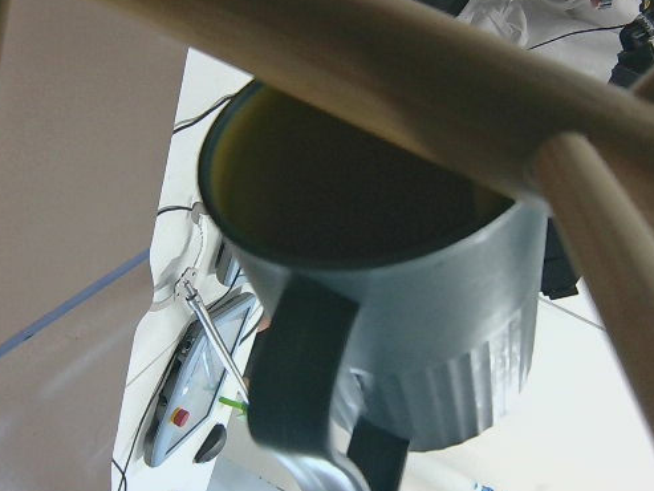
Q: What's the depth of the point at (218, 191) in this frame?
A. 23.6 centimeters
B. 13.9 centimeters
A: B
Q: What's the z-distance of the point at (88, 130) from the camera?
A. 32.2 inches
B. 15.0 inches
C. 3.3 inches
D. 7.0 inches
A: B
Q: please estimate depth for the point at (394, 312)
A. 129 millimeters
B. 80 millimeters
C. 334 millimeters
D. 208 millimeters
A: A
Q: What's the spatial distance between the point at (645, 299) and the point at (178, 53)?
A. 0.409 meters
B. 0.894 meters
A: A
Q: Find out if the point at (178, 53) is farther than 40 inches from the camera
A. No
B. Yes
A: A
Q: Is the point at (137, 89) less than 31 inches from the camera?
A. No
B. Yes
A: B
